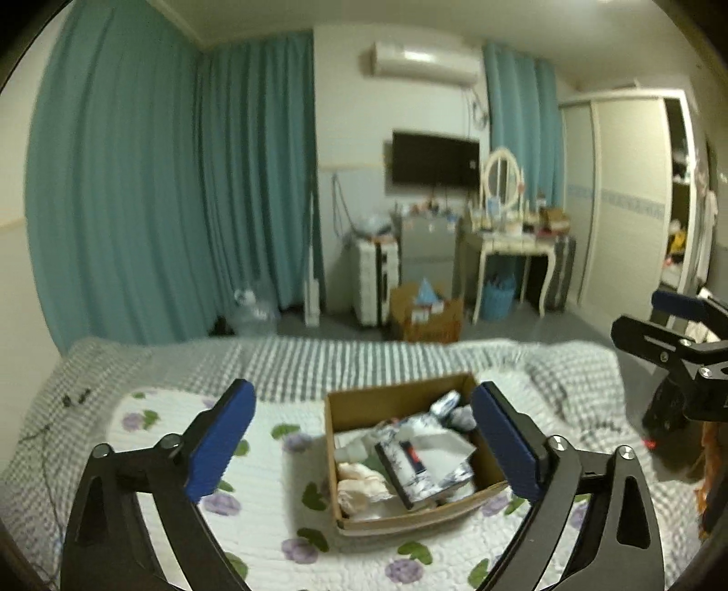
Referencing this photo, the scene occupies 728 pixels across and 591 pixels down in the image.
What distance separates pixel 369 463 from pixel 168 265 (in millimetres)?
1627

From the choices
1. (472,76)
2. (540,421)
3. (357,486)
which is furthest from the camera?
(472,76)

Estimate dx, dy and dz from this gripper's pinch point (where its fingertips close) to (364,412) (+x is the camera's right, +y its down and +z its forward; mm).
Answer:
(5, 122, 262)

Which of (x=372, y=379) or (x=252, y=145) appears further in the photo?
(x=252, y=145)

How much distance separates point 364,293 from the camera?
1876 mm

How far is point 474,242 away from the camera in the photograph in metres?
1.935

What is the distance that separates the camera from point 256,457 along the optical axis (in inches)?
13.66

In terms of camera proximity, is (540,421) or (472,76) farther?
(472,76)

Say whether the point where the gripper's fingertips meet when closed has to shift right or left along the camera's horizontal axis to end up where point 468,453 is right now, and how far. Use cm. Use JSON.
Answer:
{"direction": "right", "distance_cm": 12.6}

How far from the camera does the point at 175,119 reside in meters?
1.247

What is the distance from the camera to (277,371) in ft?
1.721

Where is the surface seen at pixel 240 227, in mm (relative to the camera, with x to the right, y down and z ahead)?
(-945, -616, 2003)

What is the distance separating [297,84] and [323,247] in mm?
1371

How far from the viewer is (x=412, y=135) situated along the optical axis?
1782mm

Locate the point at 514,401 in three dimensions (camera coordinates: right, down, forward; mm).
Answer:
(272, 171, 427)

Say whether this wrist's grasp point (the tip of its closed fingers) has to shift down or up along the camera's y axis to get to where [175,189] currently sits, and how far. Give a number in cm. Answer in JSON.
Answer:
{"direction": "up", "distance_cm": 78.3}

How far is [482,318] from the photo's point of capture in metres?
2.093

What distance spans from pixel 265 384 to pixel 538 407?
497 mm

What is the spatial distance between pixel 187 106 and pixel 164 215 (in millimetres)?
918

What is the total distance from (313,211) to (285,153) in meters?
0.522

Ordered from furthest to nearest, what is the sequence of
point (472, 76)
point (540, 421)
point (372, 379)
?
point (472, 76)
point (372, 379)
point (540, 421)

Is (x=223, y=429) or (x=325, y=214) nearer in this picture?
(x=223, y=429)

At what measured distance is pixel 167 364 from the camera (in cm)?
51.9

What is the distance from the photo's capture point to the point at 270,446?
37.5 centimetres

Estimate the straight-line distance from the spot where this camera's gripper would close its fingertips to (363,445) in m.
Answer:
0.232

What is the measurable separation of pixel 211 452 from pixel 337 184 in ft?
6.953

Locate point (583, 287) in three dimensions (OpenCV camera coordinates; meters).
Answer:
(1.992, -0.159, 1.943)
